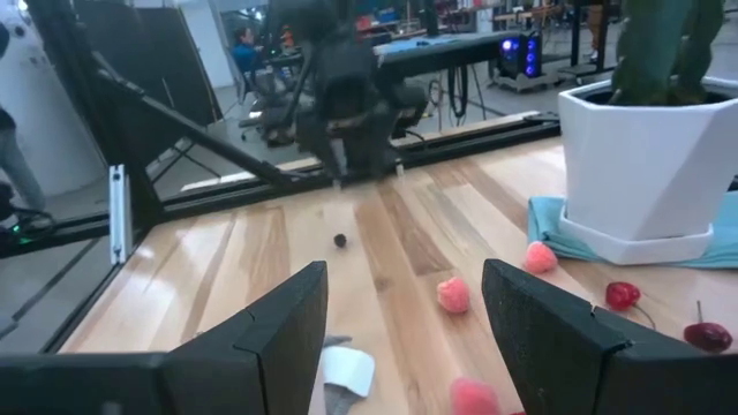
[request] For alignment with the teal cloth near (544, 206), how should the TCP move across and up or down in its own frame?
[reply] 0.184 m to the right, 0.087 m down
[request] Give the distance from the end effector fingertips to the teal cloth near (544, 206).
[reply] 0.360 m
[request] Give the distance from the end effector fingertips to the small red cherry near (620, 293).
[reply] 0.265 m
